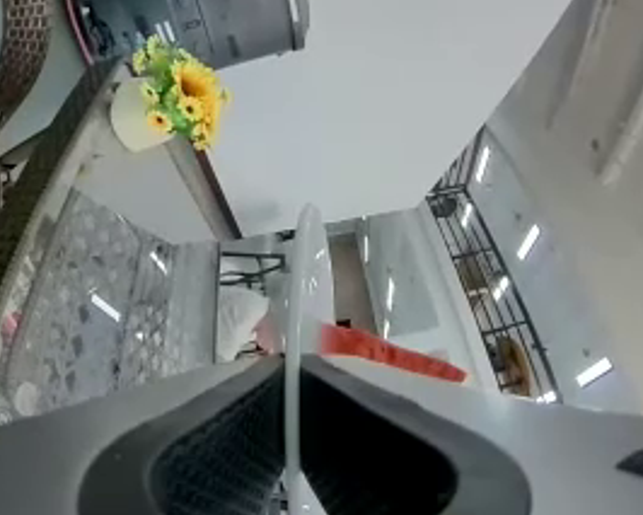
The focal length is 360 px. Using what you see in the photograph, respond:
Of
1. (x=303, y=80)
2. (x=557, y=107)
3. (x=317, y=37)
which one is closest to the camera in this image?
(x=317, y=37)

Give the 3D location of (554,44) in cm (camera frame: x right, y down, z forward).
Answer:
(437.0, -363.0, 535.5)

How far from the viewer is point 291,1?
1.222m

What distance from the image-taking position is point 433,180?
347.9 cm

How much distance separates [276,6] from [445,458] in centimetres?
157.5

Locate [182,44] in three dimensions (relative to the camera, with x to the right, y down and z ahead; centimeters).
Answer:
(-59.1, -89.5, 130.5)

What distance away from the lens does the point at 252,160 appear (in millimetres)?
2953

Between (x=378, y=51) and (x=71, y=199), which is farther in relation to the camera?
(x=378, y=51)

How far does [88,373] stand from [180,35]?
1.425 metres

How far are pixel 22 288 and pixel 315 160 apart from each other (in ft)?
9.548

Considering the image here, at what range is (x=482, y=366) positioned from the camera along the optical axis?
14.681 feet

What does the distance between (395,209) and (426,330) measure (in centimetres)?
217.0

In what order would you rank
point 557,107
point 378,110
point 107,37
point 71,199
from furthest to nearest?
point 557,107 → point 378,110 → point 107,37 → point 71,199

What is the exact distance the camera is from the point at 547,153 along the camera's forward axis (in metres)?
6.228

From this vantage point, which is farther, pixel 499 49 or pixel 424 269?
pixel 424 269

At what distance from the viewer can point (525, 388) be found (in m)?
4.859

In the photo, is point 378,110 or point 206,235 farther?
point 378,110

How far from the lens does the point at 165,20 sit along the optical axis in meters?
1.199

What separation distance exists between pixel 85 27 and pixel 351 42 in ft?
5.409

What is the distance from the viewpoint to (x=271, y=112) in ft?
8.373

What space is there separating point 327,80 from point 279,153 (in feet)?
2.547

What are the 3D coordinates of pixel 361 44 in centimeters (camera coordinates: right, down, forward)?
(29.3, -140.6, 216.4)

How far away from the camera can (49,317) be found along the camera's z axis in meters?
0.319
